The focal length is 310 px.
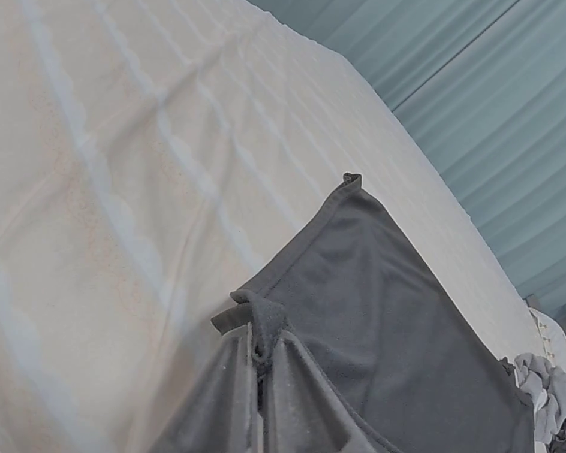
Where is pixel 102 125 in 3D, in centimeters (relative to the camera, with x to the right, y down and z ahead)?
(-12.0, -6.4, 17.8)

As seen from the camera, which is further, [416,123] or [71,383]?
[416,123]

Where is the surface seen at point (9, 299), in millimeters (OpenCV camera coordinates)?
(-118, 37, 107)

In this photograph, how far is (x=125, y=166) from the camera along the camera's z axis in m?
0.179

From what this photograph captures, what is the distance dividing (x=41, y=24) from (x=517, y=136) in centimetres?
178.1

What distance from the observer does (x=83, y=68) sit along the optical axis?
0.608 ft

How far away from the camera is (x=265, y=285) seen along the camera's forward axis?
0.214m

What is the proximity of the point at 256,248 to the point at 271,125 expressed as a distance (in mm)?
177

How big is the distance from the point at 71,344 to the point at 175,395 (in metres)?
0.054

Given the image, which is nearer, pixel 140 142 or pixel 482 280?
pixel 140 142

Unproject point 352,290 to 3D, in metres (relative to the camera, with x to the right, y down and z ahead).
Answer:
(0.062, 0.058, 0.280)

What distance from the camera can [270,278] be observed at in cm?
22.1

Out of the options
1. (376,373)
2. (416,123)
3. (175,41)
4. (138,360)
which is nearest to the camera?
(138,360)

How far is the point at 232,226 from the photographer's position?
0.224m

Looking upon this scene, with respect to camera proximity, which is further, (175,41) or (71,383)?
(175,41)

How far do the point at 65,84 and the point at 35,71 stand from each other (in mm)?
23

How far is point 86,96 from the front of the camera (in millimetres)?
179

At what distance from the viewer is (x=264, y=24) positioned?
2.009 feet

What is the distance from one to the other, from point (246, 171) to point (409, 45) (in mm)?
1572

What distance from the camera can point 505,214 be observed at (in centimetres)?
143.3

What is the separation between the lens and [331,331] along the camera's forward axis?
0.234 metres

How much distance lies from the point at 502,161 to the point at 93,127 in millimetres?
1729

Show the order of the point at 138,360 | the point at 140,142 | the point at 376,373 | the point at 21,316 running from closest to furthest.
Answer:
the point at 21,316 < the point at 138,360 < the point at 140,142 < the point at 376,373
